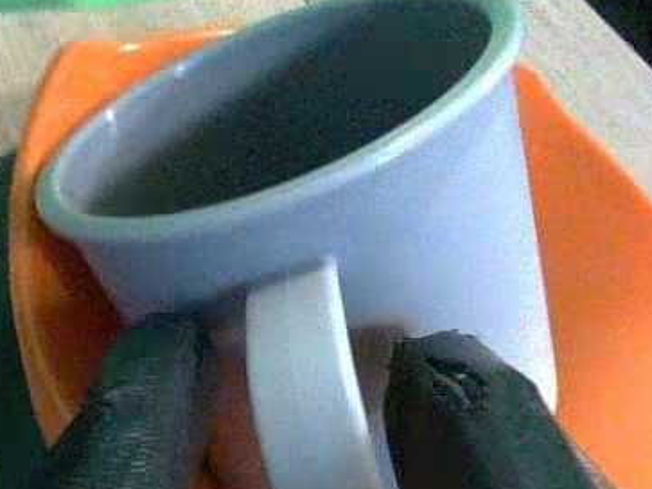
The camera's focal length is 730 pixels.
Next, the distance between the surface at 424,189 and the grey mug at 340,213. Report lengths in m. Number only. 0.013
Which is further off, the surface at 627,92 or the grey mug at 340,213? surface at 627,92
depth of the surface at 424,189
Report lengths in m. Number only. 0.100
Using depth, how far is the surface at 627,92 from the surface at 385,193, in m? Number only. 0.377
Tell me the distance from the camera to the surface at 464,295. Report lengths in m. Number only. 0.113
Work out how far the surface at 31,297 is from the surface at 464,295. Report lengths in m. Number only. 0.067
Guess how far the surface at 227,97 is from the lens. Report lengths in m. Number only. 0.149
